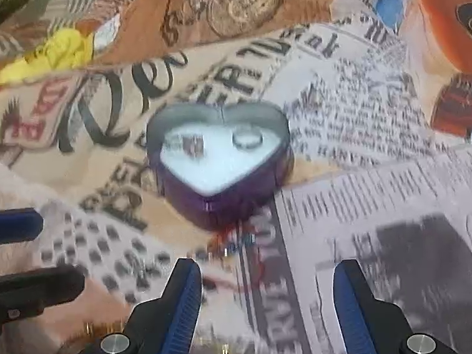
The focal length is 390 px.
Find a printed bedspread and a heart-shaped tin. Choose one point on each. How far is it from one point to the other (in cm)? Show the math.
Printed bedspread: pixel (431, 201), depth ≈ 25.0 cm
Heart-shaped tin: pixel (220, 163), depth ≈ 25.3 cm
Offset in the image plane ≈ 14.7 cm
Depth offset = 25.3 - 25.0 = 0.3 cm
Distance = sqrt(offset in the image plane^2 + depth offset^2) = sqrt(14.7^2 + 0.3^2) = 14.7 cm
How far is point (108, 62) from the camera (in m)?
0.61
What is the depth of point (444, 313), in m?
0.19
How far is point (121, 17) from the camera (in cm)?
66.9
